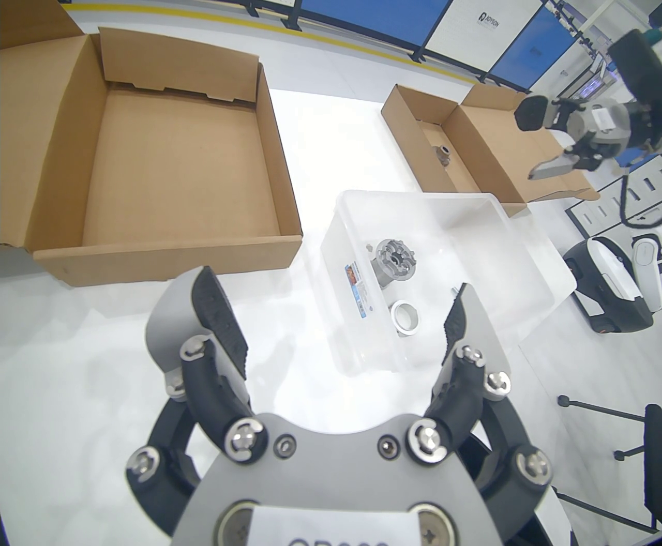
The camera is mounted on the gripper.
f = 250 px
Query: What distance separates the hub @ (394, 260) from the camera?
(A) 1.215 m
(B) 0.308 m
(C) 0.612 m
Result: B
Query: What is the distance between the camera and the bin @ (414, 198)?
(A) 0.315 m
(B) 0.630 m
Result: A
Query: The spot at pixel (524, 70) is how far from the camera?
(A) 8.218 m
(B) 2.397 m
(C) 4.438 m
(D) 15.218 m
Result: B
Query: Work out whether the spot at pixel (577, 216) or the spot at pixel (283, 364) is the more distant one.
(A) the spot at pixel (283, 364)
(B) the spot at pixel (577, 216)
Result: B
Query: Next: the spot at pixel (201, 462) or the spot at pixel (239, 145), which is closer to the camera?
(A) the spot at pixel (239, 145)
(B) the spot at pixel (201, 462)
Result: B
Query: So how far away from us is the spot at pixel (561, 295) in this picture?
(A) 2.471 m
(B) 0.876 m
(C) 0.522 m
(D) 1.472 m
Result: C
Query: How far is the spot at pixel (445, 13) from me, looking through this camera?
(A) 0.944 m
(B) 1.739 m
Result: B
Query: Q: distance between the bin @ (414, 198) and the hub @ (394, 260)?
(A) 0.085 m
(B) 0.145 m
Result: A
